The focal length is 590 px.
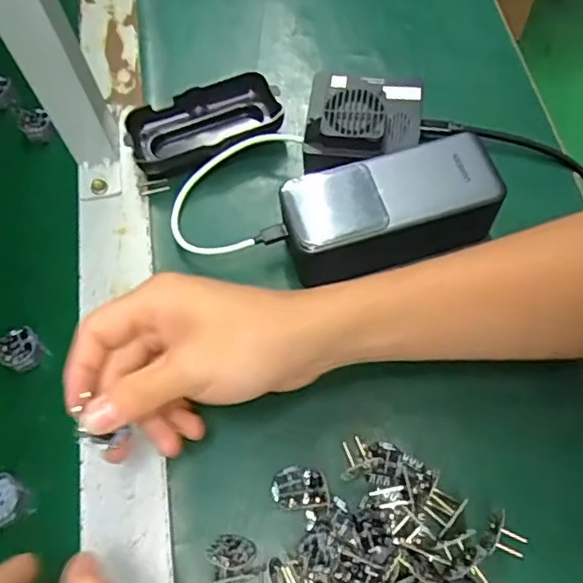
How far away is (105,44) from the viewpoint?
0.48 metres

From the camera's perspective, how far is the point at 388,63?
468 mm

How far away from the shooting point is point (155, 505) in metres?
0.33

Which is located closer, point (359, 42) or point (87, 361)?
point (87, 361)

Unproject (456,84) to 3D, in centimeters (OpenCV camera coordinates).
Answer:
(13.6, -17.0, 48.3)

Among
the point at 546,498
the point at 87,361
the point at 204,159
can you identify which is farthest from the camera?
the point at 204,159

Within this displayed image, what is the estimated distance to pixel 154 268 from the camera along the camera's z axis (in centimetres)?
38.9

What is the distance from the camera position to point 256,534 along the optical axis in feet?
1.06

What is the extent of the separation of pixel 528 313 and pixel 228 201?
0.22m

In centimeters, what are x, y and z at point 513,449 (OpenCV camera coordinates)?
(12.7, 9.1, 33.7)

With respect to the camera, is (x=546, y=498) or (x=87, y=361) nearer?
(x=87, y=361)

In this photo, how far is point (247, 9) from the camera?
0.50m

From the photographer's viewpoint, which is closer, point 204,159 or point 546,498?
point 546,498

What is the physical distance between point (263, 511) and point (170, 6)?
1.329 feet

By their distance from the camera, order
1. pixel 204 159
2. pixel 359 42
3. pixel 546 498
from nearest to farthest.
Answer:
pixel 546 498 < pixel 204 159 < pixel 359 42

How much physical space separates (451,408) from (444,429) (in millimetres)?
13

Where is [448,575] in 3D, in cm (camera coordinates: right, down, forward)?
(8.0, 14.4, 29.8)

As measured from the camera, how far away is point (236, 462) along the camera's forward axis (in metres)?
0.34

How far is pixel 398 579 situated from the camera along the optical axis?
291mm

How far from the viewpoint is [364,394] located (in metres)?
0.35

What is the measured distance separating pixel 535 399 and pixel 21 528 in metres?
0.31

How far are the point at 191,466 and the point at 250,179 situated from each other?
0.667ft

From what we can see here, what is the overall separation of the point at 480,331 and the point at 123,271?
23.0 centimetres
